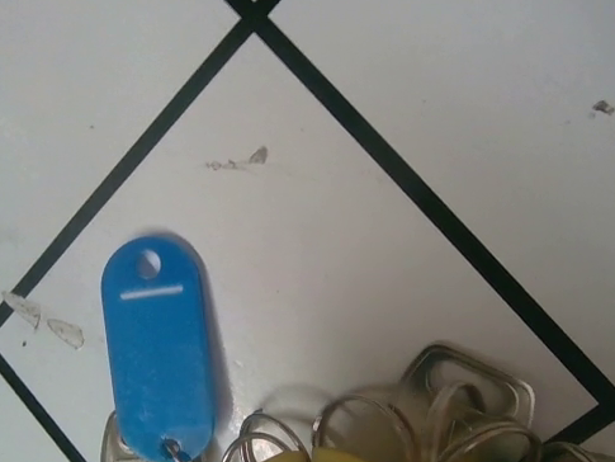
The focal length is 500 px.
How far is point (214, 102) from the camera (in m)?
0.101
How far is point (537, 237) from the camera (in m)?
0.089
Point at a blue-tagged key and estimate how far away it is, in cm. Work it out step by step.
Location: (157, 352)
Edges: (107, 357), (216, 344)
Size in the image = sqrt((216 - 107)^2 + (357 - 344)^2) = 110 px
Actual size: about 2.5 cm
Distance = focal length * actual size / size in the image = 500 * 2.5 / 110 = 11.4 cm
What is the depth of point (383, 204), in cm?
9.5
